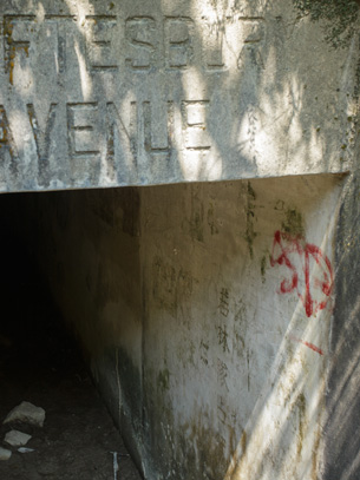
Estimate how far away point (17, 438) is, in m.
5.61
